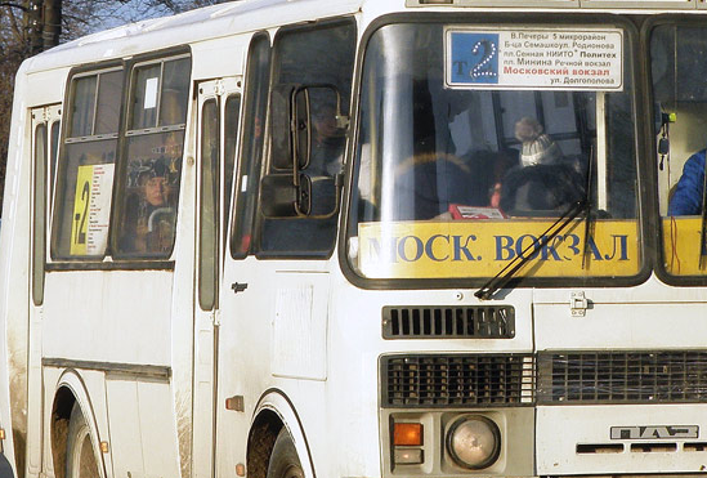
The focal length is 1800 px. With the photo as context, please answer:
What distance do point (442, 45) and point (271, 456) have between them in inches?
70.6

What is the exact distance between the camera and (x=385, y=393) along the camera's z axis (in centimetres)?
635

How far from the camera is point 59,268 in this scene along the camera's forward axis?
9.69 metres

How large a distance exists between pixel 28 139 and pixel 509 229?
15.4ft

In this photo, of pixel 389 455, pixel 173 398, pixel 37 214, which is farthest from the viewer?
pixel 37 214

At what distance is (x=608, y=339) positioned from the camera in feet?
21.3

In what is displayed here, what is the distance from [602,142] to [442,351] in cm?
101

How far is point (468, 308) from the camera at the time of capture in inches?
253

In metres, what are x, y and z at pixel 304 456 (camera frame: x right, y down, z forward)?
(-0.18, 0.81, 6.76)

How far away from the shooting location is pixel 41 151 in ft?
33.7

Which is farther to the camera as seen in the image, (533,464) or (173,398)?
(173,398)

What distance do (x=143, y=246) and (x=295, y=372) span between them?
6.47 feet

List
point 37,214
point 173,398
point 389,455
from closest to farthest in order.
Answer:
point 389,455 < point 173,398 < point 37,214

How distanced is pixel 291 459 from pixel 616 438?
129 cm

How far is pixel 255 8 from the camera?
7.76 m

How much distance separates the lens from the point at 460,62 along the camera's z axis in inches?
262

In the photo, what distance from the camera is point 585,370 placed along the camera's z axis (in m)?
6.47

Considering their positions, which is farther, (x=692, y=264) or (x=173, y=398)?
(x=173, y=398)

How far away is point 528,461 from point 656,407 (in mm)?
514

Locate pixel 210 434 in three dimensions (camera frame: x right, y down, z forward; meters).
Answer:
(-0.61, 0.84, 7.81)

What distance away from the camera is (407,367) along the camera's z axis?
6.39 metres

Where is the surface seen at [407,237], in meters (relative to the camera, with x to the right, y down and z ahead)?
(0.20, 0.00, 6.50)
